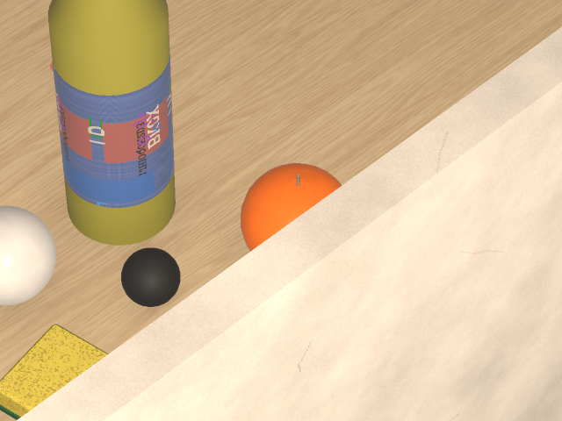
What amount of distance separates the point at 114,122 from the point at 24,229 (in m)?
0.094

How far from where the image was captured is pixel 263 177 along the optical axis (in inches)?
52.66

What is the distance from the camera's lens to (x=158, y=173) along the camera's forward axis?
1.340 metres

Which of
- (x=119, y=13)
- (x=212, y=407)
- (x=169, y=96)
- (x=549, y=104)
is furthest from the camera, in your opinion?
(x=169, y=96)

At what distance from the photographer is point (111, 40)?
1.232 m

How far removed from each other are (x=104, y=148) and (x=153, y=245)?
0.103 metres

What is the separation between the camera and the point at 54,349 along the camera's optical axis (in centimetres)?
128.8

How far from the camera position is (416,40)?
4.960 ft

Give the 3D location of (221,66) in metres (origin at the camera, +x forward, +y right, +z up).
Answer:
(1.491, -0.044, 0.108)

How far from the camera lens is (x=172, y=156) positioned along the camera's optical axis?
135.5 centimetres

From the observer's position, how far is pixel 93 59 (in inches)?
48.78

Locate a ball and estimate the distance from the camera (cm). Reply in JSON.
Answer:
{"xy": [150, 277], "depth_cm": 131.4}

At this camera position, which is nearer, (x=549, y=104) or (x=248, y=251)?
(x=549, y=104)

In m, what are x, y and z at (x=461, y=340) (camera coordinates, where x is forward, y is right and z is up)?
(0.858, 0.078, -0.056)

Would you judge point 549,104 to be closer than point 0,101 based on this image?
Yes

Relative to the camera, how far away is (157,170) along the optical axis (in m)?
1.337

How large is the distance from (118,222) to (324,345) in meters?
0.613

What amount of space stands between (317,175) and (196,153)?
0.135 metres
